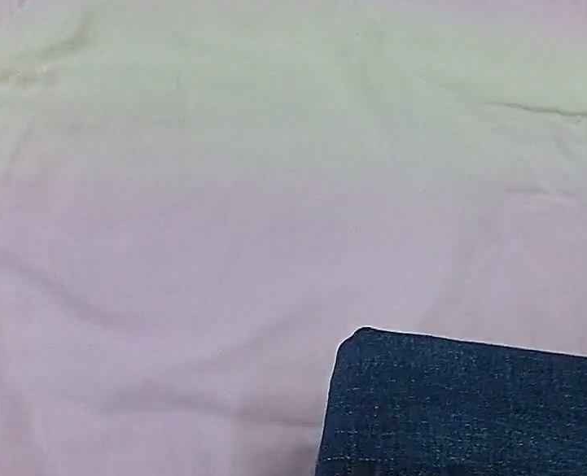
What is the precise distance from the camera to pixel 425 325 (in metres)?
0.277

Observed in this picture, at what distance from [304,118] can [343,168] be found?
2.14 inches

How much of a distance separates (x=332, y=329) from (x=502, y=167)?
0.556 ft

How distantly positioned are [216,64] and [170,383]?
0.882 feet

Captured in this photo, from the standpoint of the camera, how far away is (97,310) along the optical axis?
276mm

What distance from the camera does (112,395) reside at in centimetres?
24.4

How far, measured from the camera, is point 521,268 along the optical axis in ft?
1.016

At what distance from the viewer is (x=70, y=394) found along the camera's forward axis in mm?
243

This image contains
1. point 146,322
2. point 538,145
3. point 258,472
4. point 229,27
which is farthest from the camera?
point 229,27

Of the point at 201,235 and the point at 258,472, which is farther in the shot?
the point at 201,235

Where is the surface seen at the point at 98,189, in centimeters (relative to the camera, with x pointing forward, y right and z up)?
(33.9, -11.4, 3.0)

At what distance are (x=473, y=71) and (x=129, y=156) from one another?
0.830 feet

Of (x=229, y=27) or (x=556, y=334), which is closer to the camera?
(x=556, y=334)

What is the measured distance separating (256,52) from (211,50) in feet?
0.116

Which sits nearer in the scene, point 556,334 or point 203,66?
point 556,334

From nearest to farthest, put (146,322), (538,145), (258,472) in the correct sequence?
(258,472) → (146,322) → (538,145)

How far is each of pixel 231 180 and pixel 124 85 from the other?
0.433 ft

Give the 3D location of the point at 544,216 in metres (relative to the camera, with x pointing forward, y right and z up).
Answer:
(0.337, 0.146, 0.016)

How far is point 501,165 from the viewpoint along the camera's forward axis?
0.364 metres

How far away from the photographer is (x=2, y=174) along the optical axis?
0.347 meters

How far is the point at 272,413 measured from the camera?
0.239 meters

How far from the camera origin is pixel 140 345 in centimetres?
26.2

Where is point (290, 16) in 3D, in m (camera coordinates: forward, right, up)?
(0.493, -0.009, 0.188)
